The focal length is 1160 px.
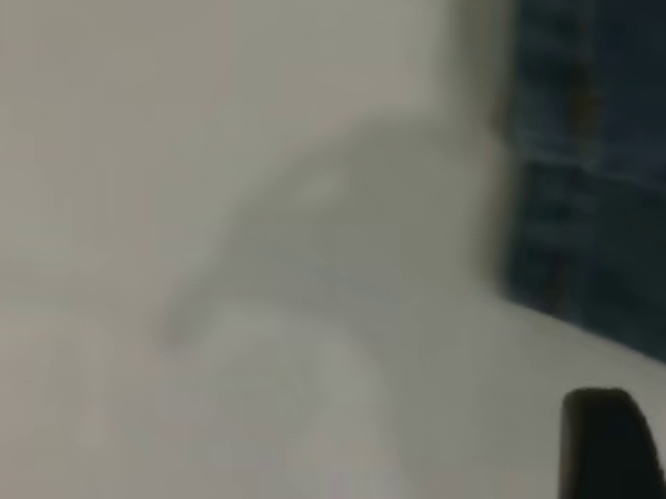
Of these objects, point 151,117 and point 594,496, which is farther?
point 151,117

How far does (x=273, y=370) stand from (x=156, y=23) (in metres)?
0.089

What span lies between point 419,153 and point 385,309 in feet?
0.128

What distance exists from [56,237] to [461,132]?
103mm

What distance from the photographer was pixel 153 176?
11.35 inches

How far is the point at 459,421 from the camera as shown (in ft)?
0.933

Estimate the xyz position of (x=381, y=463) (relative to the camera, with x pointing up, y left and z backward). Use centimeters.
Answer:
(-5.3, -1.2, -28.8)

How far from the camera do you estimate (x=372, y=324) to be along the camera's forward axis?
11.20 inches

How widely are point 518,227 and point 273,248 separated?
0.060 metres

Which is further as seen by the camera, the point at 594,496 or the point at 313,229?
the point at 313,229

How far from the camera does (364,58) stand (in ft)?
0.909

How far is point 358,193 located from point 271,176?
2.2cm

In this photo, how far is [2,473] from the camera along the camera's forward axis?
301 millimetres

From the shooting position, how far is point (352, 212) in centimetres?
28.2

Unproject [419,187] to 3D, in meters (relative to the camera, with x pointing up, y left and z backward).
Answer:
(0.015, -0.021, -0.279)

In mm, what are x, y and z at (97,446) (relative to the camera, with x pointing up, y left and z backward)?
(-49, 58, -297)

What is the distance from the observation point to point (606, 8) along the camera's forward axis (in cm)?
26.8

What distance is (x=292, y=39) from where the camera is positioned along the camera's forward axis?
0.279m

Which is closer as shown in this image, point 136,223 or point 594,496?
point 594,496

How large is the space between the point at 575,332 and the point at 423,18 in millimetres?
84

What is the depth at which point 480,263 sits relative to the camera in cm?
27.9
